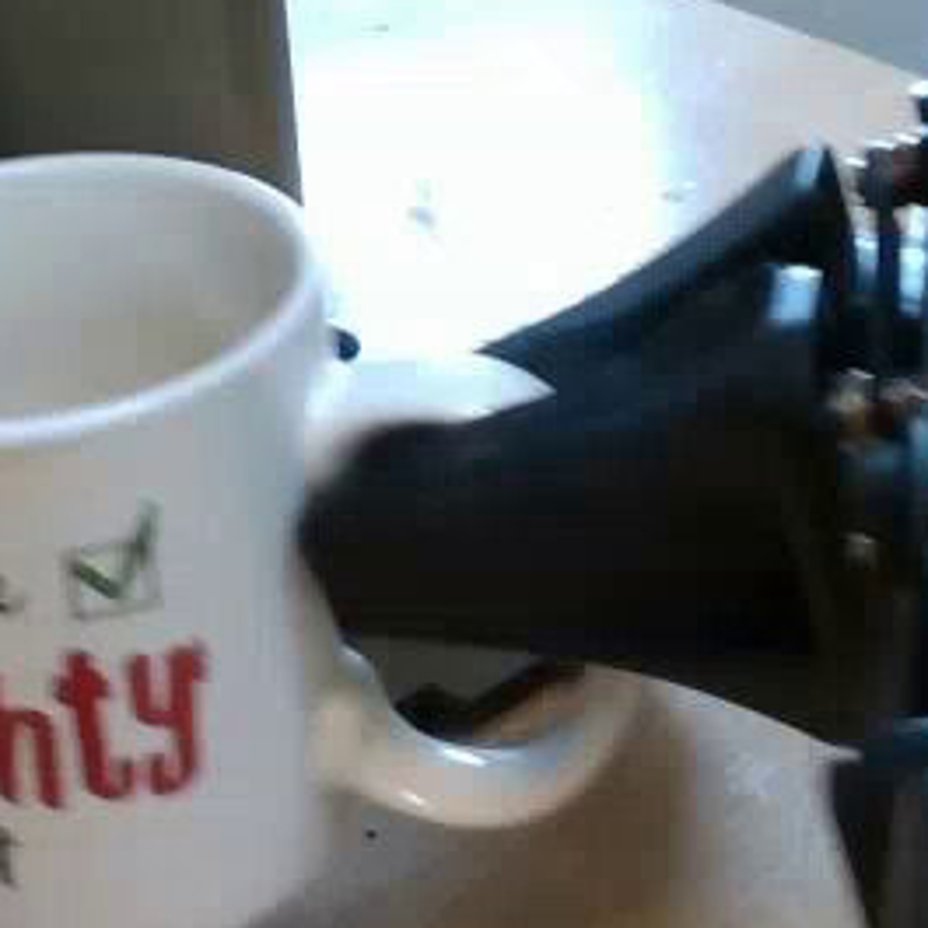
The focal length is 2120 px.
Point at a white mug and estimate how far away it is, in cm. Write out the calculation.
Pixel: (131, 782)
Edges: (65, 156), (281, 899)
Apparent size = √((281 - 65)² + (899 - 156)²) = 774 px
Physical size ≈ 11.5 cm
Depth = focal length × physical size / apparent size = 2120 × 11.5 / 774 = 31.5 cm
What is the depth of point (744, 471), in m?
0.237
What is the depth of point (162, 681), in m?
0.279
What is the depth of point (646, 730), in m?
0.450
